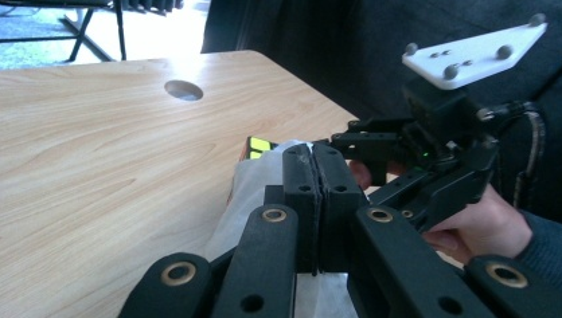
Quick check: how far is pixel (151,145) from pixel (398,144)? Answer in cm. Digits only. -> 23
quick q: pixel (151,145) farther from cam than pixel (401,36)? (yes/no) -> No.
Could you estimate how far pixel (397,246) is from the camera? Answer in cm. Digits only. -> 6
